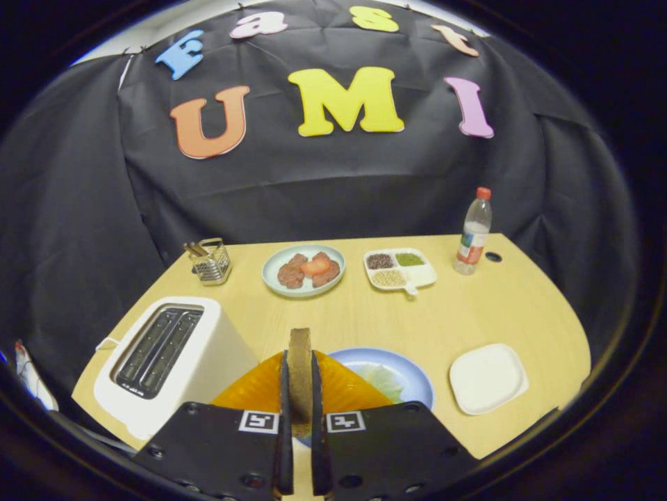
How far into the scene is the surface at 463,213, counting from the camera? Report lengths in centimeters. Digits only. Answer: 76.2
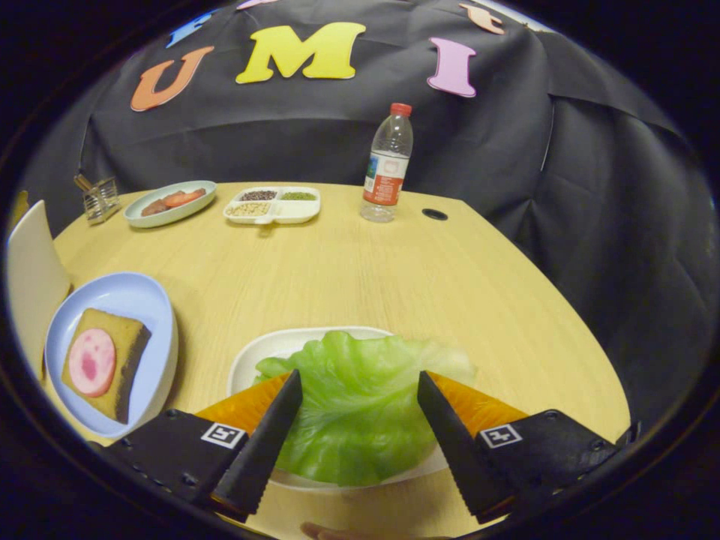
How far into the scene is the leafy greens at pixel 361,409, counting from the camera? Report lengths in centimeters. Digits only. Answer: 11.8
